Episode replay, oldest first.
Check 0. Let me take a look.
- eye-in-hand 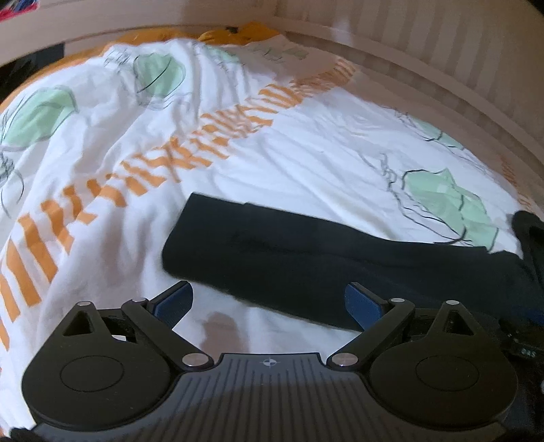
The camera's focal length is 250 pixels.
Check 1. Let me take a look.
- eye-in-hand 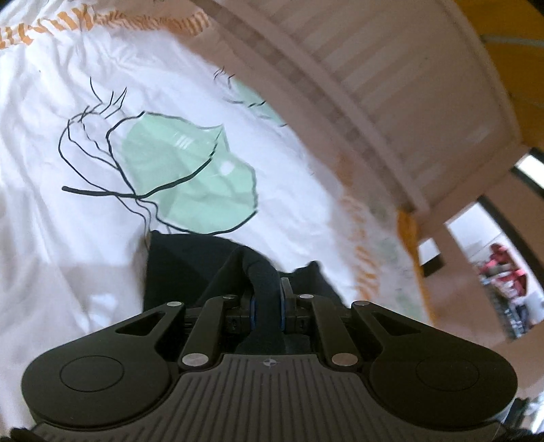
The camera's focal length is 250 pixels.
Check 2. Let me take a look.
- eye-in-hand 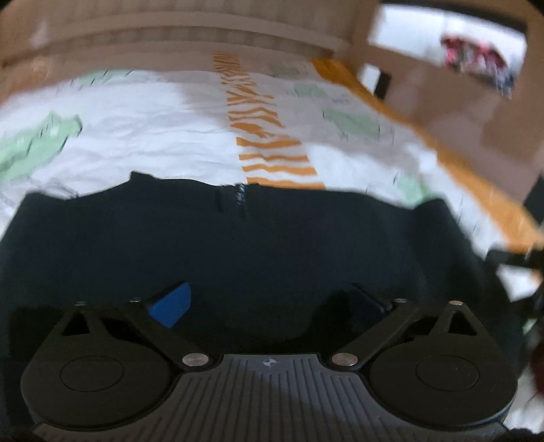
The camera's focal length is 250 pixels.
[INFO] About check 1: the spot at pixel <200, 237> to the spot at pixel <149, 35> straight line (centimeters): 56.7
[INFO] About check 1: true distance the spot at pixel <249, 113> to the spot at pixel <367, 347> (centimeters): 58.5
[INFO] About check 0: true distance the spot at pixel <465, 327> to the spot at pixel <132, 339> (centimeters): 12.5
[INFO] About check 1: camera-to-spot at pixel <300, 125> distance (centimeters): 79.9
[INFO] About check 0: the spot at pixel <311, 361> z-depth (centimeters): 6.0
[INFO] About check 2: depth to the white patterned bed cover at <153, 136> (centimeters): 30.9
